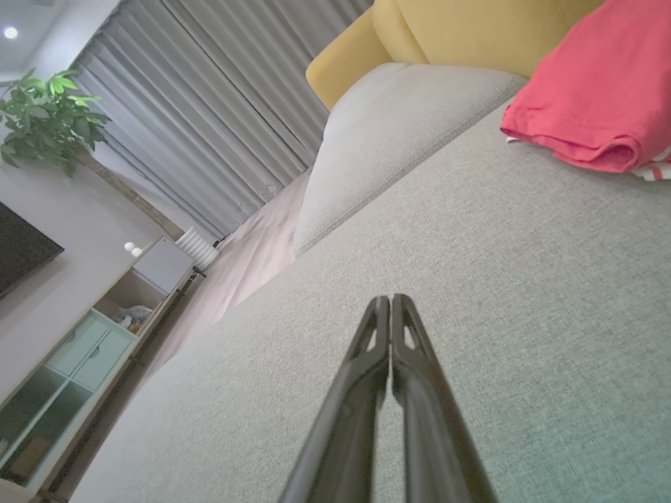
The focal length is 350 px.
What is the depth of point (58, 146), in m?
2.578
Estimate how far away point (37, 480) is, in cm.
148.7
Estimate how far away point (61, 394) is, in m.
1.794
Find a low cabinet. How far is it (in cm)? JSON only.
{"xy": [79, 349], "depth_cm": 186.6}
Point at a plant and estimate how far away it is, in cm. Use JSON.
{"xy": [44, 116], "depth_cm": 238.4}
